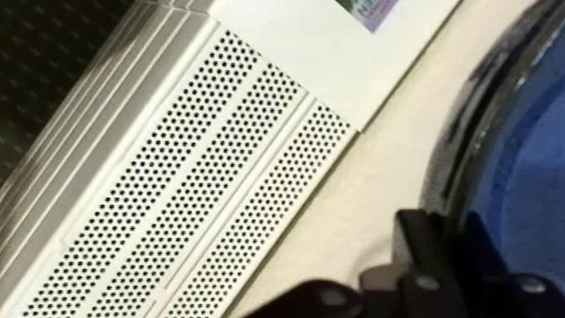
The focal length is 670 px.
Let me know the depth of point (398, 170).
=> 40.0 centimetres
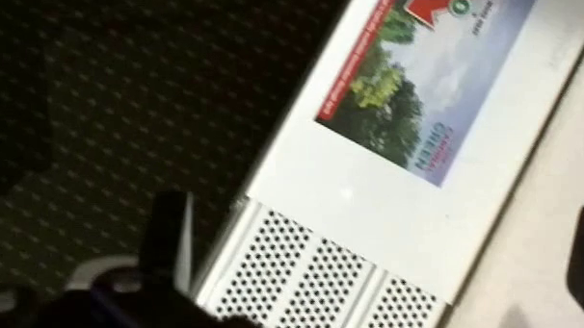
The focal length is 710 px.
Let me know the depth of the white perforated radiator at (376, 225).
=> 38.2 centimetres
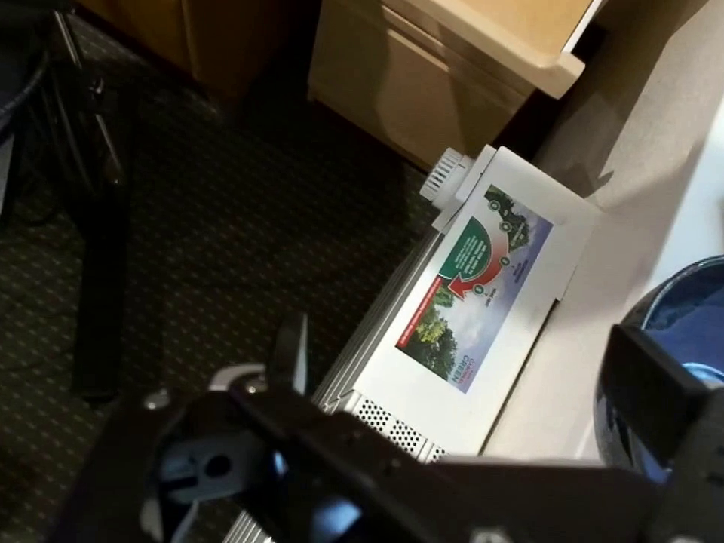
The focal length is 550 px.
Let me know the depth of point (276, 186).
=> 119.0 centimetres
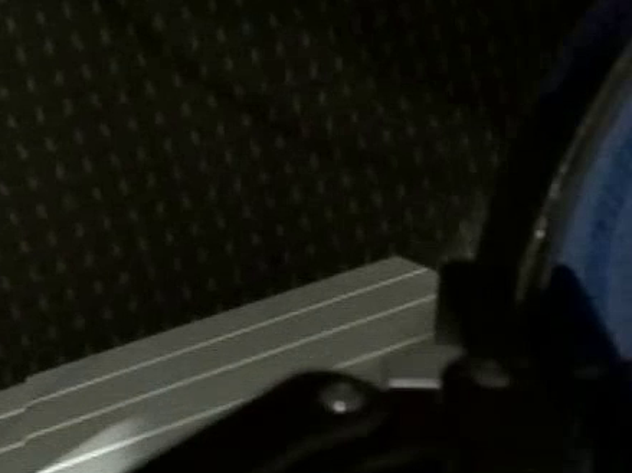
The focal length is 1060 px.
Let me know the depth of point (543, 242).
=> 15.8 centimetres
